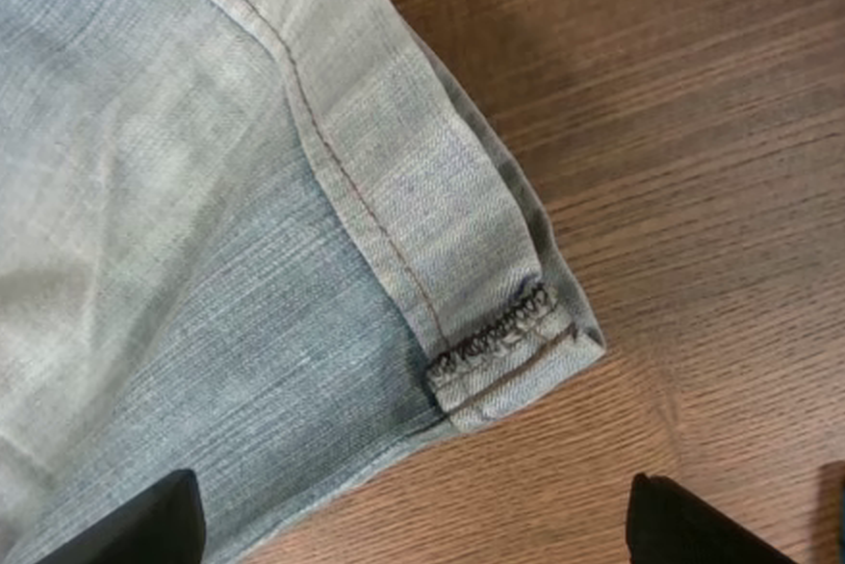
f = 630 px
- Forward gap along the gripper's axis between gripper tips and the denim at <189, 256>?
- About 8.5 centimeters.
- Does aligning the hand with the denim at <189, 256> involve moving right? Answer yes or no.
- no
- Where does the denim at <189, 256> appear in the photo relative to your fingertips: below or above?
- Above.
